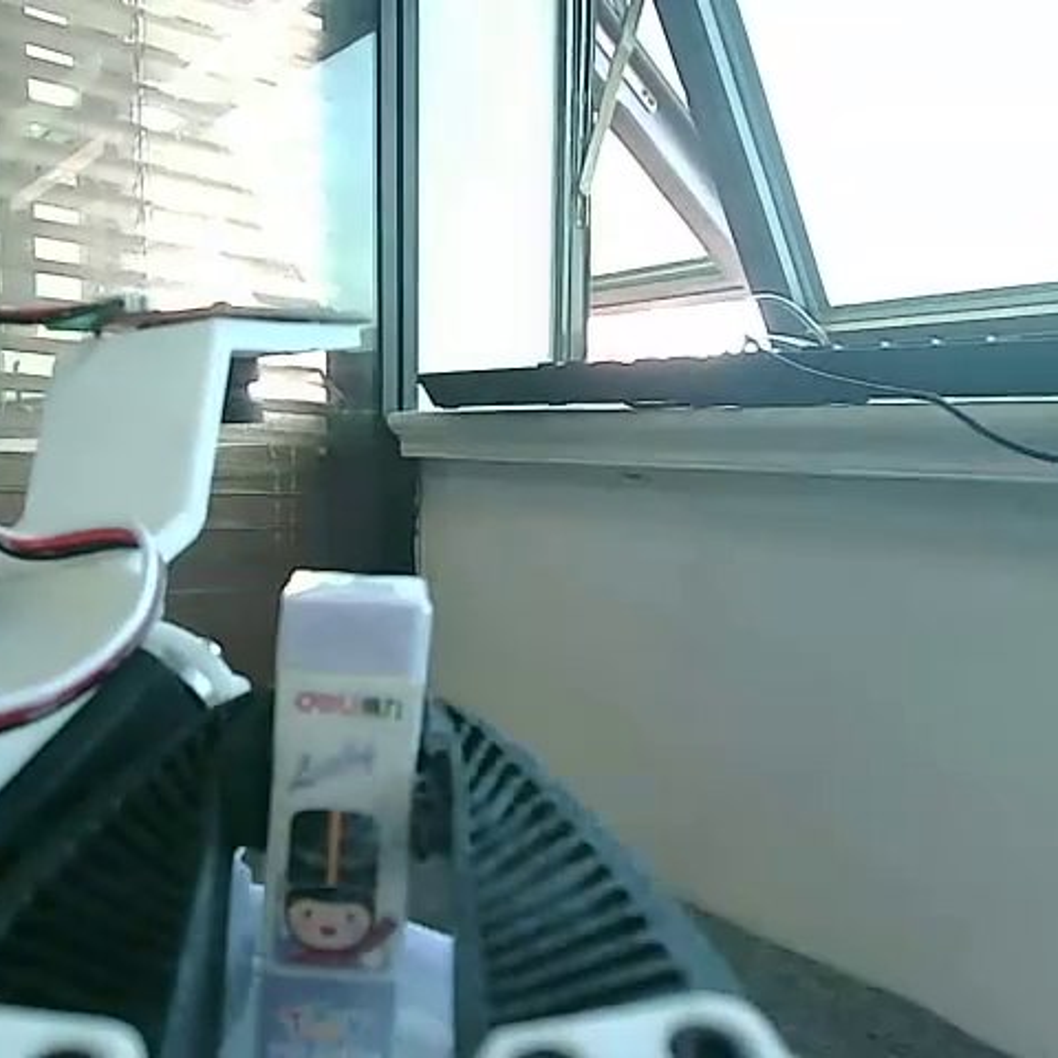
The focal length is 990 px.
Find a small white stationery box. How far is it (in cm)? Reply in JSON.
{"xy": [347, 772], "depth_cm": 11.0}
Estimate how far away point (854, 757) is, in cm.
45.6
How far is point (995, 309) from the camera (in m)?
0.793
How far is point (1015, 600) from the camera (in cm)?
39.3
